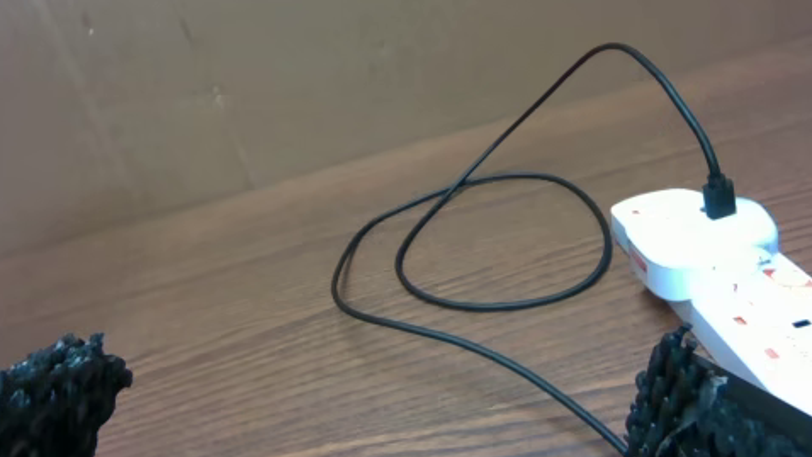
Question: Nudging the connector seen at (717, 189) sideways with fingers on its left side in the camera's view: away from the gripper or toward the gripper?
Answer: away from the gripper

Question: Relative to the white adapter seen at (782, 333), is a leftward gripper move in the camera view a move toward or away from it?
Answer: away from

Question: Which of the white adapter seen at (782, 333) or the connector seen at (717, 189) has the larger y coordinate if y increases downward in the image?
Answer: the white adapter

